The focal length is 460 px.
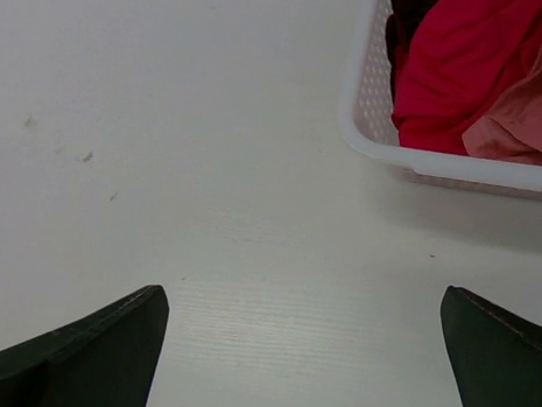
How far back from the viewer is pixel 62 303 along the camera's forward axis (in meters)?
0.43

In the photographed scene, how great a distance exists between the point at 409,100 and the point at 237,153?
0.17 meters

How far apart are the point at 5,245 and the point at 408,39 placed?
427 millimetres

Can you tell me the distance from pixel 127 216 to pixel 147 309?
1.103 feet

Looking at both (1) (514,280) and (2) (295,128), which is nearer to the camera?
(1) (514,280)

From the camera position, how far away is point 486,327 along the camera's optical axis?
0.11 meters

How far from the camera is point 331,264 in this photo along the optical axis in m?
0.39

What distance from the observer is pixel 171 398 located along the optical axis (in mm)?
370

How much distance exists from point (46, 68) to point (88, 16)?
0.08 meters

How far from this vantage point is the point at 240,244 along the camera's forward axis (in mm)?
413

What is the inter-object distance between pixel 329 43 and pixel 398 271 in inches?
9.98

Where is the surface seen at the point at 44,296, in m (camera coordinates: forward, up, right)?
(0.436, -0.087, -0.211)

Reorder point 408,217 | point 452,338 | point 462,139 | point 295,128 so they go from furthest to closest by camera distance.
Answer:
point 295,128
point 408,217
point 462,139
point 452,338

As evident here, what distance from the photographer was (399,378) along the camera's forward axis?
336 mm

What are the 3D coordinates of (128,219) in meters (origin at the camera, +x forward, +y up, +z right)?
(0.450, -0.016, -0.136)

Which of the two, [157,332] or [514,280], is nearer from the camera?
[157,332]

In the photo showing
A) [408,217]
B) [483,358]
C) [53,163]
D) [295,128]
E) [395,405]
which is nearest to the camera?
[483,358]

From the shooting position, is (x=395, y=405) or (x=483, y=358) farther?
(x=395, y=405)

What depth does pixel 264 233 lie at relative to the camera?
413 mm

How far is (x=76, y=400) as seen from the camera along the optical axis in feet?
0.30

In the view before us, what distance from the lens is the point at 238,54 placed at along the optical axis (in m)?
0.51

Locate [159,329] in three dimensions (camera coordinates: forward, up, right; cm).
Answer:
(14.3, -3.9, -3.5)

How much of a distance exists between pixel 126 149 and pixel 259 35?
0.19m
